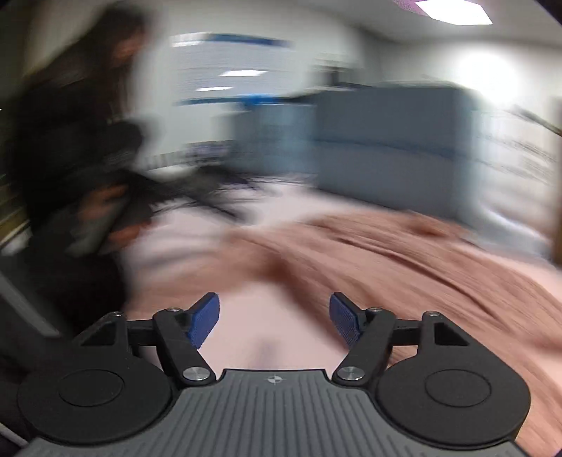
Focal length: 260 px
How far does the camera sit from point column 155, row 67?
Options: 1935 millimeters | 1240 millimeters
1935 millimeters

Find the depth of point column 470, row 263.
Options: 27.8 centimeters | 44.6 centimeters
27.8 centimeters

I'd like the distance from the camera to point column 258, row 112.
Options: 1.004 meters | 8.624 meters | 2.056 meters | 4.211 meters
1.004 meters

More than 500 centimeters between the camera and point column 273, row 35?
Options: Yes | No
No

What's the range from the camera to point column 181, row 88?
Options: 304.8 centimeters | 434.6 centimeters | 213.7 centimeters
213.7 centimeters

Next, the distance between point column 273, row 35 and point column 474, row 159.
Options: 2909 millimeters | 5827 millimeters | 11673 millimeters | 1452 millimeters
2909 millimeters

